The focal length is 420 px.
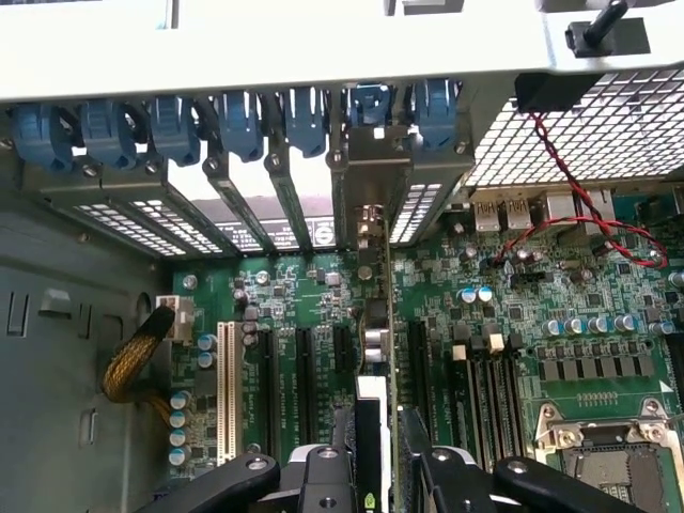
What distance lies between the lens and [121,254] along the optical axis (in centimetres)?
20.0

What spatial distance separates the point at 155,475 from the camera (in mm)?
213

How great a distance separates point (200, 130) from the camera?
0.443 ft

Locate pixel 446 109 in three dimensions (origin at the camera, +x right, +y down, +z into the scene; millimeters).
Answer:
(31, -45, 125)

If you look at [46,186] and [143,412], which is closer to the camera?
[46,186]

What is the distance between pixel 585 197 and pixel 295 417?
0.172 meters

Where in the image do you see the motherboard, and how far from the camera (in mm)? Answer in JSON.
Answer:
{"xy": [299, 288], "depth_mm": 239}

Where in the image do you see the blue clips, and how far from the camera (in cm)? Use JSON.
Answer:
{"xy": [304, 117], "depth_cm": 12.5}

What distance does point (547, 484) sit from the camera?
0.314ft

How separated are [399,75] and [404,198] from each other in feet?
0.213

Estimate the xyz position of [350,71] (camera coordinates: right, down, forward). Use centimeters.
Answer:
(0.2, -4.5, 9.9)

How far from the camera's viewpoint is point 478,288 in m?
0.238

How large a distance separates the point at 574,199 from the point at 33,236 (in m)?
0.245

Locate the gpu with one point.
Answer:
(377, 343)

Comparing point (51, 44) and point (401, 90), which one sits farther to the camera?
point (401, 90)

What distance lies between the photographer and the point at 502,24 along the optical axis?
3.94 inches

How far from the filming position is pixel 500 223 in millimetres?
239

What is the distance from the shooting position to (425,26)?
0.328 ft

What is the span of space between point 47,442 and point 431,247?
0.197 m

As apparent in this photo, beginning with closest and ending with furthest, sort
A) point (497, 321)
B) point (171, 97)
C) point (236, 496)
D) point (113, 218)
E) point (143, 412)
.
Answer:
1. point (236, 496)
2. point (171, 97)
3. point (113, 218)
4. point (143, 412)
5. point (497, 321)
